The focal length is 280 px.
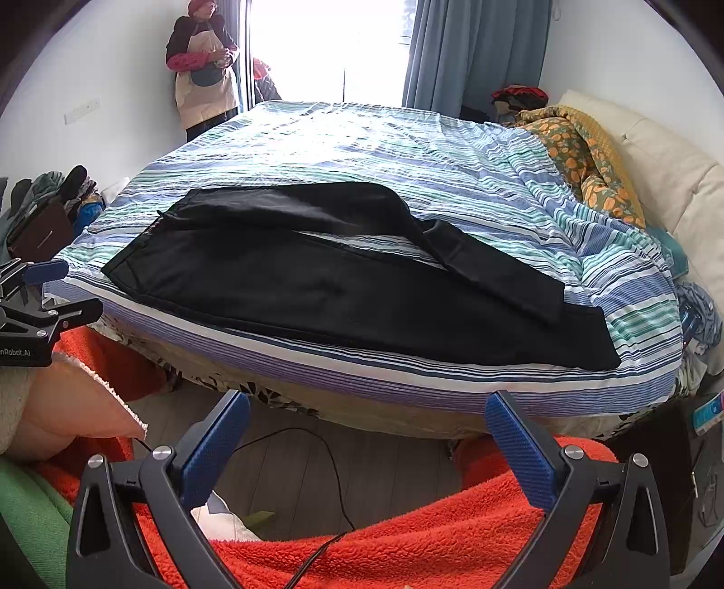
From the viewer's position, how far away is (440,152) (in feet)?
2.978

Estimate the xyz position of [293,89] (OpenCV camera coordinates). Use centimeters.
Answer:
(-84.3, -255.5, 239.0)

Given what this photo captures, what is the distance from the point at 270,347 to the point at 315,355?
58 mm

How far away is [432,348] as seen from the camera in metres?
0.335

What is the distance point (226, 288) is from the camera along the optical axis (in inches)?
14.69

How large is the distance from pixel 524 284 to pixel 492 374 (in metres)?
0.195

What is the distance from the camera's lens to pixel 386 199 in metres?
0.477

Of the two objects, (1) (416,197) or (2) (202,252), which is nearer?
(2) (202,252)

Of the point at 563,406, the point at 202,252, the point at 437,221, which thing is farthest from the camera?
the point at 437,221

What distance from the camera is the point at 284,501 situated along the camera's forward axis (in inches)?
22.75

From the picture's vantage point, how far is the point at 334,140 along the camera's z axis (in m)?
0.891

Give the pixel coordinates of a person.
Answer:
(204, 68)

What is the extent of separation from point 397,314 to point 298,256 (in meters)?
0.186

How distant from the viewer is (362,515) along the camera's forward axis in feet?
1.874

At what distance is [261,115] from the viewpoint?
3.968 feet

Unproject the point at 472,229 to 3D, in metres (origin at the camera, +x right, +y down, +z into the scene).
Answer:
(0.227, -0.173, 0.547)

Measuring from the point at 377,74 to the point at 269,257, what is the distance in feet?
8.619
